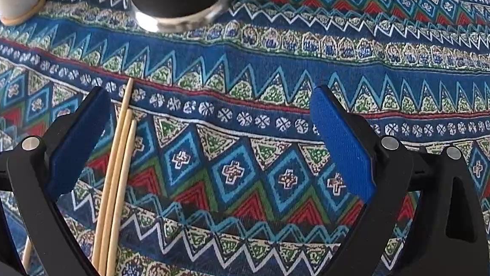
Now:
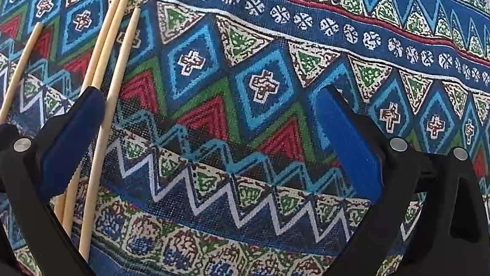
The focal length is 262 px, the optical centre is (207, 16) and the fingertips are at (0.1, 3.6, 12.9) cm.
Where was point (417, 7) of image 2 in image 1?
[366, 89]
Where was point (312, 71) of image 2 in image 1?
[269, 158]
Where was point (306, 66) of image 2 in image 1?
[265, 154]
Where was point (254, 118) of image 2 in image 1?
[227, 194]
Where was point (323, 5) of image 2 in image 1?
[278, 107]
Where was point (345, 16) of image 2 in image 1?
[297, 113]
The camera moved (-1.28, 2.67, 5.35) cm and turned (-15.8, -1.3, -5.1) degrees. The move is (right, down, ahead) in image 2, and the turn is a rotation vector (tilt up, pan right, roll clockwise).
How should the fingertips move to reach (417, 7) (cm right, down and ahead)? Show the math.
In image 1: (366, 89)
Lens distortion: too large to triangulate
Estimated depth ≈ 13.7 cm
Right of the camera ≈ 14.5 cm
Down from the camera ≈ -0.6 cm
Offset = (right, down, depth) - fingertips = (14.5, -0.6, 13.7) - (0.1, 3.6, 12.9) = (14.4, -4.2, 0.8) cm
Would the fingertips close on that exact spot? no
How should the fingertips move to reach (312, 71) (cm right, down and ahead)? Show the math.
In image 1: (269, 158)
Lens distortion: noticeable, but triangulation still works here
Without the rotation = (269, 158) rotated by (15.8, 1.3, 5.1) degrees = (260, 80)
Disparity in x = 260 - 312 = -52 px
Pixels from centre = 260 - 207 = 53 px
Depth = (focal length * move right - pixels from centre * move ahead) / disparity = (262 * (-1.28) - 53 * 5.35) / (-52) = (-335.36 - 283.55) / (-52) = -618.91 / (-52) = 11.9 cm
Right of the camera ≈ 5.2 cm
Down from the camera ≈ 2.7 cm
Offset = (right, down, depth) - fingertips = (5.2, 2.7, 11.9) - (0.1, 3.6, 12.9) = (5.1, -0.9, -1.0) cm
Would the fingertips close on that exact spot? no
